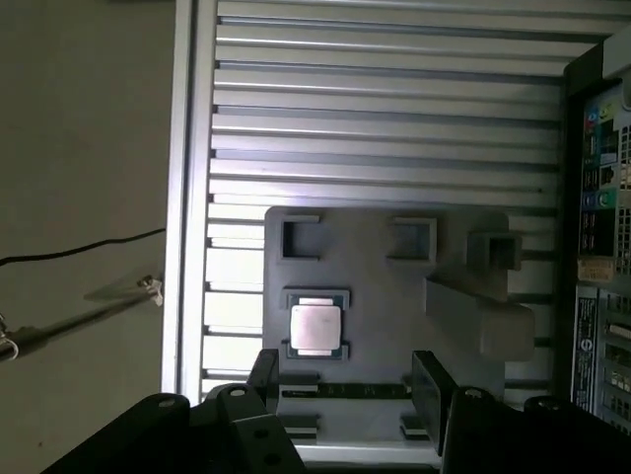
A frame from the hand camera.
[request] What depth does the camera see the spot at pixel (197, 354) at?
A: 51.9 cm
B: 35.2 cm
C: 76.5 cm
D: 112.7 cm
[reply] B: 35.2 cm
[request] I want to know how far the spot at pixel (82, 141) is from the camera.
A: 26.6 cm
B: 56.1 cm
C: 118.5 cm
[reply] C: 118.5 cm
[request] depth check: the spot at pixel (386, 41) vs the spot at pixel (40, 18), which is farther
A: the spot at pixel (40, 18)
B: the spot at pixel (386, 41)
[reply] A: the spot at pixel (40, 18)
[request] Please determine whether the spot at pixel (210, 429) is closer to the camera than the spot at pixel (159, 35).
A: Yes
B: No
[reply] A: Yes
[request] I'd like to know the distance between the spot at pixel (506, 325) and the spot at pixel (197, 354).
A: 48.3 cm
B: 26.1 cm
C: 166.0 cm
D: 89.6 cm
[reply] B: 26.1 cm
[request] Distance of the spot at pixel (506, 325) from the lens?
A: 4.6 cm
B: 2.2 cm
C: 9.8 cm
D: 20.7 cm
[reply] D: 20.7 cm
